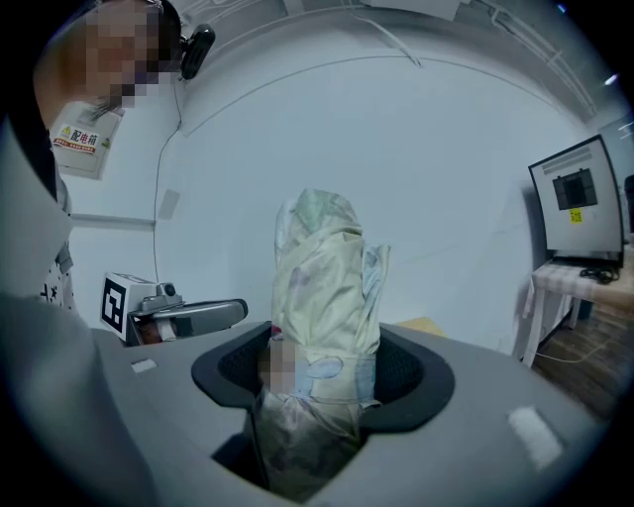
Prompt: depth from camera for pixel (436, 134)
Response: approx. 44.9 cm

Prompt: What's the distance to pixel (245, 291) from the camera position?
Response: approx. 64.3 cm

Prompt: i need the depth for pixel (433, 177)
Response: approx. 46.9 cm

Prompt: How far does pixel (436, 298) lie from the point of view of this shot?
Response: approx. 48.5 cm

Prompt: Distance of pixel (303, 187) from the lens?
Response: approx. 57.6 cm

Prompt: Find which of pixel (449, 223) and pixel (265, 127) lies farther from the camera.
Response: pixel (265, 127)

